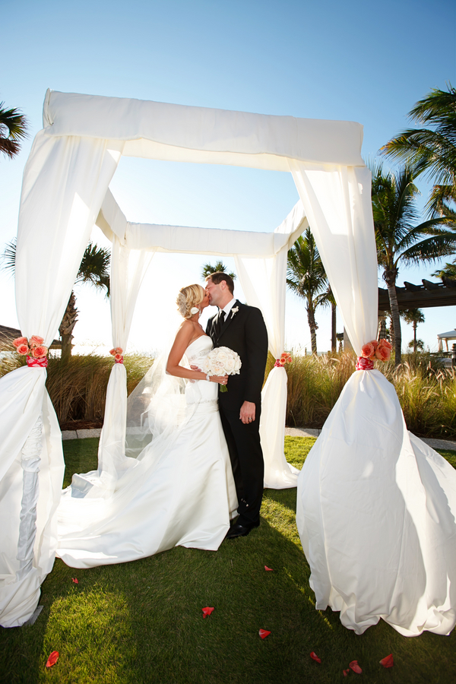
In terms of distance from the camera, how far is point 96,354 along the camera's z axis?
8125 mm

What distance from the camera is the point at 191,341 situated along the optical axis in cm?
316

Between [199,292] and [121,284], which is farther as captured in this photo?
[121,284]

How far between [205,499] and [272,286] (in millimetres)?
2876

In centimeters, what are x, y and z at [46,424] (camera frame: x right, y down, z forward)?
(-123, 56, 238)

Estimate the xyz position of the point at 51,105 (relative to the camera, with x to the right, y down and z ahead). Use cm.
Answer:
(-120, -161, 239)

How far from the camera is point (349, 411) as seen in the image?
7.55 feet

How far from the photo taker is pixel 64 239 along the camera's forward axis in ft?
7.83

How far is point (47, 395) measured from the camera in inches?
96.0

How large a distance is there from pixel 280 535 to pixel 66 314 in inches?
359

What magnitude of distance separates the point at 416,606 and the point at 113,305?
13.7 feet

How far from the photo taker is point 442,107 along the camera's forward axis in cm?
905

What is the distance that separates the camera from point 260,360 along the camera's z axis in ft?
10.2

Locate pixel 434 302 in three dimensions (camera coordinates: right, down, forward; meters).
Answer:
(8.24, -1.56, 14.00)

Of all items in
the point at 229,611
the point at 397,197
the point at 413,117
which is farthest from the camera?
the point at 397,197

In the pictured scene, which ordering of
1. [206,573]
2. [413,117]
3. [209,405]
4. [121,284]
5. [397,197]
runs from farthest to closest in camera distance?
[397,197] → [413,117] → [121,284] → [209,405] → [206,573]

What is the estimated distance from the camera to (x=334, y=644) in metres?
1.80

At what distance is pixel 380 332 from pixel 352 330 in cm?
1105

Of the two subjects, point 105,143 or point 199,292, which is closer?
point 105,143

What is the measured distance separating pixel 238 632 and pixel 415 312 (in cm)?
4758

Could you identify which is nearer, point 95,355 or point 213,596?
point 213,596

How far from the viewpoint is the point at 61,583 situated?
7.46ft

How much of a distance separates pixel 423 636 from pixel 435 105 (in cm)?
1131
